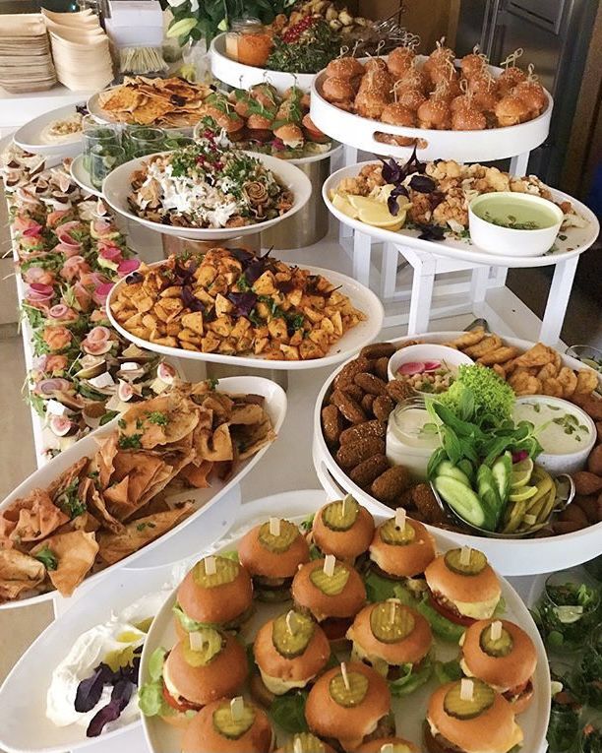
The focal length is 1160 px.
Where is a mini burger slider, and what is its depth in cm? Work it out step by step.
Location: (501, 659)
Endpoints: (474, 623), (530, 702)
Size in pixels = √((530 - 474)² + (702 - 623)²) = 97 px
Physical size ≈ 8.0 cm
Distance = focal length × physical size / size in pixels = 1160 × 8.0 / 97 = 95.7 cm
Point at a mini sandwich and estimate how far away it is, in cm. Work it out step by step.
Location: (287, 655)
Endpoints: (259, 701), (312, 618)
Size in pixels = √((312 - 259)² + (701 - 618)²) = 98 px
Physical size ≈ 8.2 cm
Distance = focal length × physical size / size in pixels = 1160 × 8.2 / 98 = 97.1 cm
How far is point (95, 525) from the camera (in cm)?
117.8
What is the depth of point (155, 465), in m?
1.221
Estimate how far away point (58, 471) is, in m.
1.250
